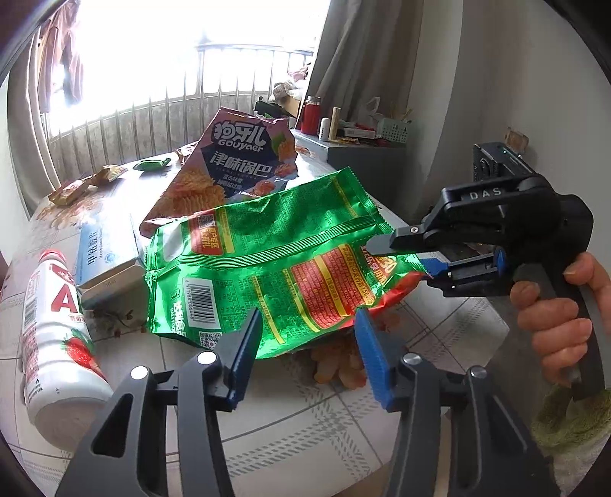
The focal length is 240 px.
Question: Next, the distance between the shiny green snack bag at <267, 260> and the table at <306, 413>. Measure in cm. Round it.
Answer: 12 cm

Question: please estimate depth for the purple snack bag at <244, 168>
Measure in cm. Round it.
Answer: 26 cm

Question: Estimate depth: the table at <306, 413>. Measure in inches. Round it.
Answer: 5 in

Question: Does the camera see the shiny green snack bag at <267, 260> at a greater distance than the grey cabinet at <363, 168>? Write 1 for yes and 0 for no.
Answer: 0

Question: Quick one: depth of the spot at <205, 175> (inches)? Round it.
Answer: 10 in

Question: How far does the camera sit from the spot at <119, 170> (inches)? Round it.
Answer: 14 in

